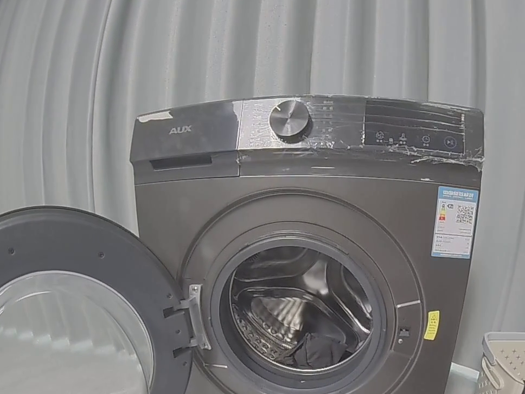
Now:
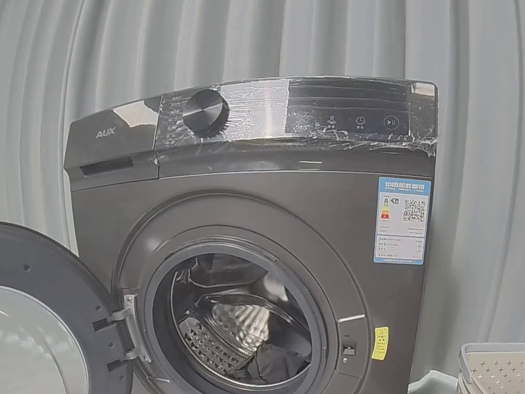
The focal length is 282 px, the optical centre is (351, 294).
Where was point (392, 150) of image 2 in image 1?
[450, 164]
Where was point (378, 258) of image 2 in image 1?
[435, 253]
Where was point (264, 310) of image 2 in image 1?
[303, 303]
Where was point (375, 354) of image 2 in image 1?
[426, 335]
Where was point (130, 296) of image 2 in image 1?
[196, 285]
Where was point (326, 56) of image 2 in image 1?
[357, 66]
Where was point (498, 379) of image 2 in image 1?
[515, 365]
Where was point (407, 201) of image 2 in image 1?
[459, 207]
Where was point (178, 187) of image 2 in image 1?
[258, 185]
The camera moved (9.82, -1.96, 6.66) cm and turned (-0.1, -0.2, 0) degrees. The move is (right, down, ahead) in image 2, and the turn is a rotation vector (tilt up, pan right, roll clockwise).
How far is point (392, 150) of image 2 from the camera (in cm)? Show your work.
In image 1: (450, 164)
Lens distortion: too large to triangulate
Estimated depth ≈ 31.7 cm
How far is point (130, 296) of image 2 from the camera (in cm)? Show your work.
In image 1: (196, 285)
Lens distortion: too large to triangulate
Estimated depth ≈ 40.8 cm
